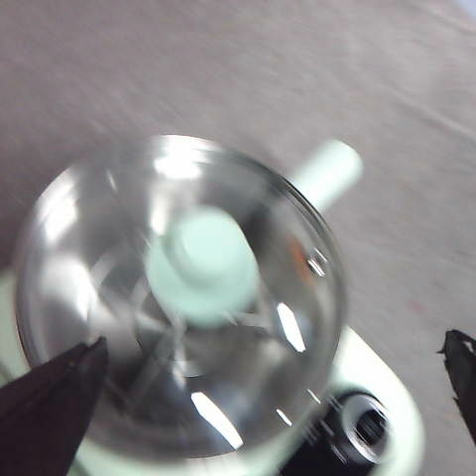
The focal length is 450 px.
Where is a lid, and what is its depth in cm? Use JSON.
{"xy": [169, 247], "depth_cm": 18.8}
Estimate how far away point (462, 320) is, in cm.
42.7
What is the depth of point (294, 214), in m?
0.248
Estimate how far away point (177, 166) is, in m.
0.238
